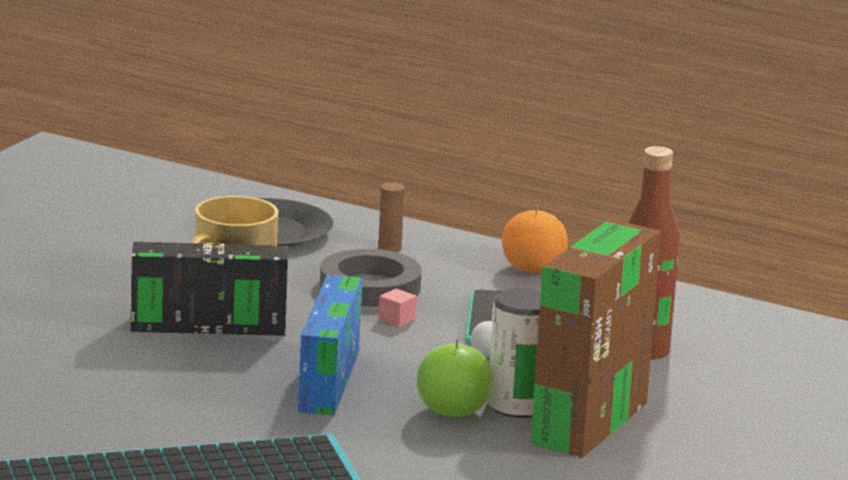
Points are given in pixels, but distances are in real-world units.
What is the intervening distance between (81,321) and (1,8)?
149.47 inches

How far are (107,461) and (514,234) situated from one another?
70.0cm

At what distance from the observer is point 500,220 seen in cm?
598.8

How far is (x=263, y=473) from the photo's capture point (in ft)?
9.936

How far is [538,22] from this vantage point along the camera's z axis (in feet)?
23.594

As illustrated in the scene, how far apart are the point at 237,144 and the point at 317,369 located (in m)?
3.166

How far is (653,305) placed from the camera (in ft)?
10.558

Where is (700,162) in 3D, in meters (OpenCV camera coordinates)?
(0.567, -0.159, 6.351)

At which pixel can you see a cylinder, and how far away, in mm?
(391,216), 3613 mm

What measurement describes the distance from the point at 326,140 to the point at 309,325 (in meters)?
3.188

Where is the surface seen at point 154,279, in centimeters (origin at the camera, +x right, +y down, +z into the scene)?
(-29.2, 4.3, 335.4)

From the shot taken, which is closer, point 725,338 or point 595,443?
point 595,443

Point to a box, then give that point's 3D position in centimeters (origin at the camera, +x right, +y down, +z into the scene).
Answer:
[209, 288], at (-23.3, 5.3, 336.1)

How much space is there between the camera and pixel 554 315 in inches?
121.86

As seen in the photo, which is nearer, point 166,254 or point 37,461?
point 37,461

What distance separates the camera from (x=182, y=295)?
11.031ft

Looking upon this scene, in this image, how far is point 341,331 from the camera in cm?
318.9

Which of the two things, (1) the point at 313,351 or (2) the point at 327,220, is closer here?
(1) the point at 313,351

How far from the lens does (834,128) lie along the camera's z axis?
6590 mm
